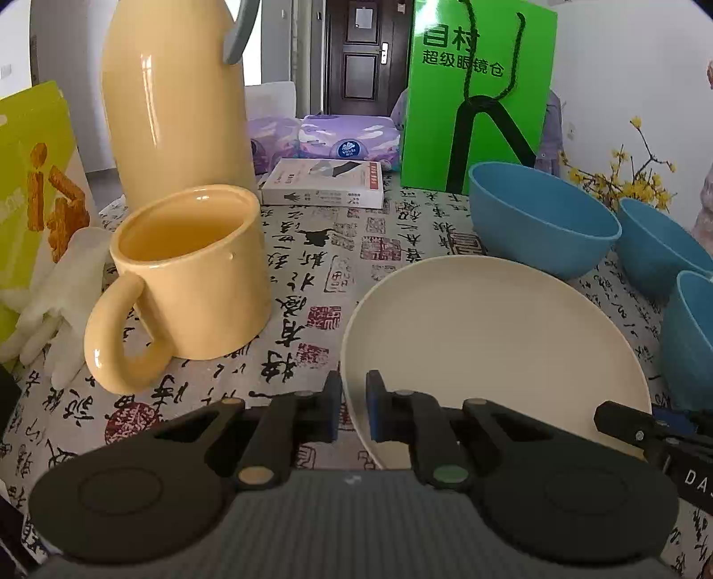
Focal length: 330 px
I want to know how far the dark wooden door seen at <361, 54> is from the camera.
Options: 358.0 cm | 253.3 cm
358.0 cm

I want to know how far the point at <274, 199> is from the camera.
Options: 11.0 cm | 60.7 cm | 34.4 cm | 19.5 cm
34.4 cm

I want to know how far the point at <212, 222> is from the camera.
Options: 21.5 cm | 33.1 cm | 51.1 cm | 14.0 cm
21.5 cm

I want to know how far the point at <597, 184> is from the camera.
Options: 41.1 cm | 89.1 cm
41.1 cm

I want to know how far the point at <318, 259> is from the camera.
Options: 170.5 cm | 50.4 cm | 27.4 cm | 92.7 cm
27.4 cm

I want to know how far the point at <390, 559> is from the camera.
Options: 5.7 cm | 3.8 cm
3.8 cm

